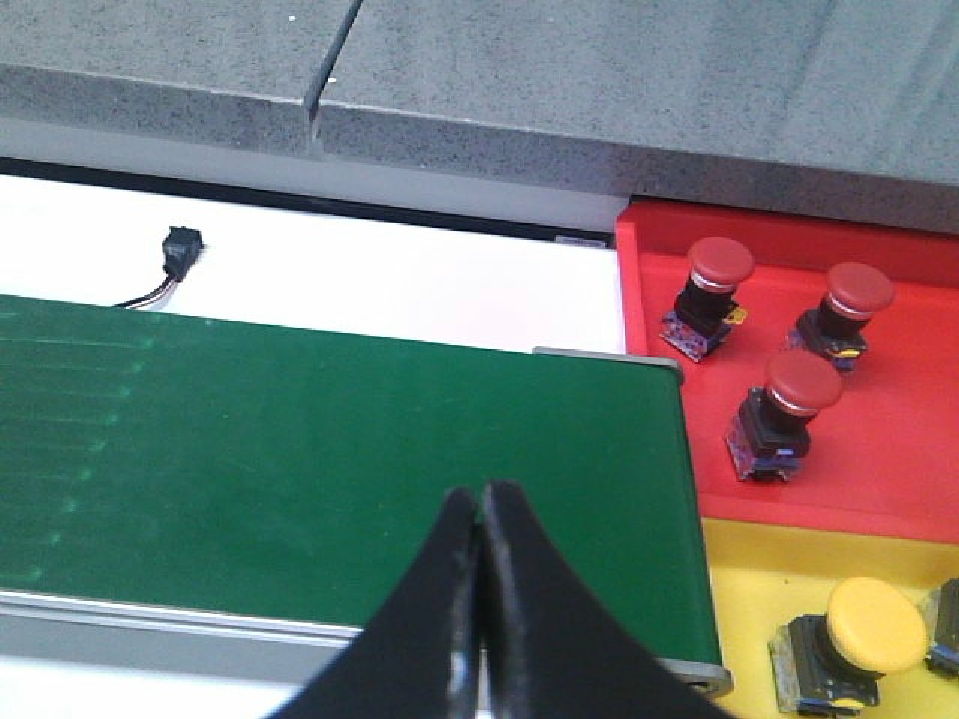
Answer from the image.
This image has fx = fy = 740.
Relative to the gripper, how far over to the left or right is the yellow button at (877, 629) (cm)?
15.2 to the right
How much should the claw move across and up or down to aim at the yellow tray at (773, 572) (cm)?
14.9 to the right / 17.4 down
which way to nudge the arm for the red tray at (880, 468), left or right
right
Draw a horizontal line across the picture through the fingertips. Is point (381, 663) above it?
no
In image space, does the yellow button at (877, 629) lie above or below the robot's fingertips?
below
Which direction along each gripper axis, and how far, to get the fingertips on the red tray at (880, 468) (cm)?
23.0 to the right / 14.9 down / 28.3 forward
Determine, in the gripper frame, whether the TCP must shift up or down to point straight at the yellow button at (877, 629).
down
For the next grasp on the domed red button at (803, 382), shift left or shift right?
right
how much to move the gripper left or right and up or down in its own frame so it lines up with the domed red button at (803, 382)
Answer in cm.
15.9 to the right / 7.8 down
